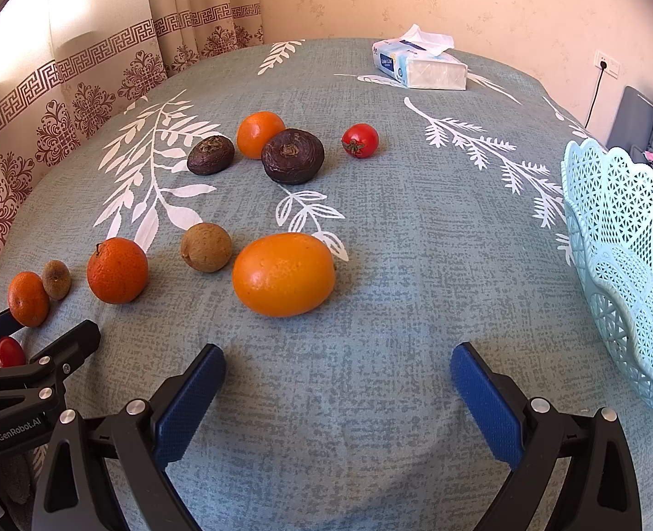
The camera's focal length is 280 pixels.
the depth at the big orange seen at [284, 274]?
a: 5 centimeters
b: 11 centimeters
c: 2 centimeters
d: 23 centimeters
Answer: b: 11 centimeters
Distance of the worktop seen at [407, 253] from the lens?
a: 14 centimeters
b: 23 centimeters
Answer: a: 14 centimeters
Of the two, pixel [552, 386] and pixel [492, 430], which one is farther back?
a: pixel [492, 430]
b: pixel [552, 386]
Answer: b: pixel [552, 386]
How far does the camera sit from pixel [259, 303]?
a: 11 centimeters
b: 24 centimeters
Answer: a: 11 centimeters
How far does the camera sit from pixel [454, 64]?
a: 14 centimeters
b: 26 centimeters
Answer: b: 26 centimeters
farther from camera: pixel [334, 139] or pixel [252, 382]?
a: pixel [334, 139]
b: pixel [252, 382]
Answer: a: pixel [334, 139]
